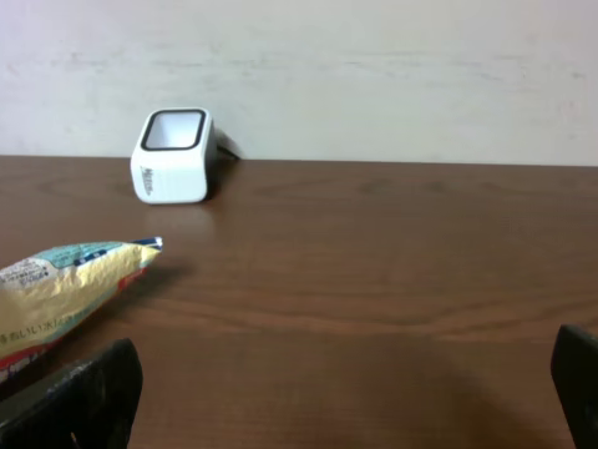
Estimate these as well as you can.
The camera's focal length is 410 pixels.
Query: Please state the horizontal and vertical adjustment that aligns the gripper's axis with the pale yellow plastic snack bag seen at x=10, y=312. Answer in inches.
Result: Move 8.0 in left and 3.2 in down.
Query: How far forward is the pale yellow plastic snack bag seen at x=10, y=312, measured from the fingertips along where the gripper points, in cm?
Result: About 12.9 cm, forward only.
